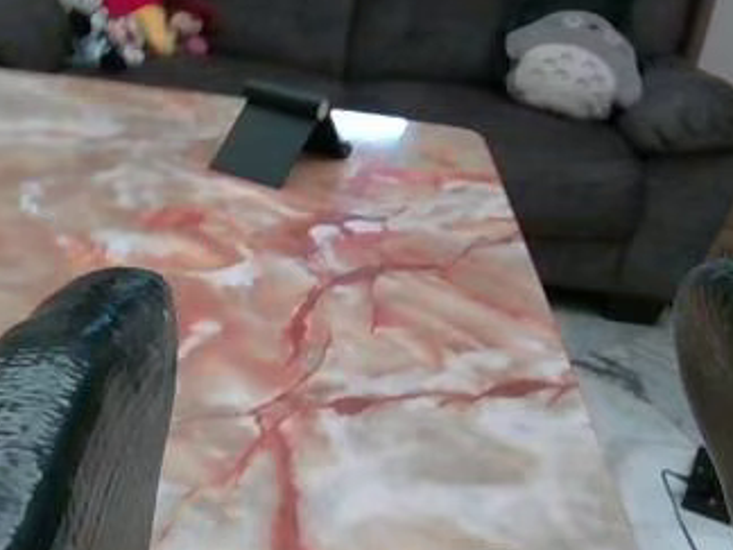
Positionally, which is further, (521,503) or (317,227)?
(317,227)

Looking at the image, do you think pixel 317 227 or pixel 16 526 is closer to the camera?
pixel 16 526

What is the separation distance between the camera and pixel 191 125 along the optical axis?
0.80 m

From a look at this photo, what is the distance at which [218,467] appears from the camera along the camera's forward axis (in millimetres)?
370

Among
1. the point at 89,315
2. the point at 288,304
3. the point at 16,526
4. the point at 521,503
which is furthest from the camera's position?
the point at 288,304

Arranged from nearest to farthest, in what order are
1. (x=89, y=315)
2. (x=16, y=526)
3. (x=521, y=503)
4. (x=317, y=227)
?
1. (x=16, y=526)
2. (x=89, y=315)
3. (x=521, y=503)
4. (x=317, y=227)

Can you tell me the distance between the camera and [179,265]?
1.755 ft

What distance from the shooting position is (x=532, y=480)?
394 millimetres

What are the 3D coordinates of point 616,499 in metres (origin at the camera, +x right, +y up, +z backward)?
(0.107, -0.097, -0.392)

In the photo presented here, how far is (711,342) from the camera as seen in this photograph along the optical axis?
3.72 inches

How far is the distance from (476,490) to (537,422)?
70 mm

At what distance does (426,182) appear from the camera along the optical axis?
74.2 cm

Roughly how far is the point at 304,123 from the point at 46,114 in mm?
240

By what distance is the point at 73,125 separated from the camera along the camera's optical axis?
2.485 feet

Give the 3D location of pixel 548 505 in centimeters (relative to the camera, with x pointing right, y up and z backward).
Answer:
(7.6, -9.7, -37.9)

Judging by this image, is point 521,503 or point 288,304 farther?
point 288,304

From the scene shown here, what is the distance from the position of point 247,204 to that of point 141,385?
1.866 feet

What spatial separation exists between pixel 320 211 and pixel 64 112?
28.8cm

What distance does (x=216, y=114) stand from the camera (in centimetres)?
83.4

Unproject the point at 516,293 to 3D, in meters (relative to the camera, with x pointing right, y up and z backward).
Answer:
(0.092, -0.012, -0.570)

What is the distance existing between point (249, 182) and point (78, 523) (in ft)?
2.07

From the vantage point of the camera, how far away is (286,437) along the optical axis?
0.40 meters

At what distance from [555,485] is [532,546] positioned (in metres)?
0.04
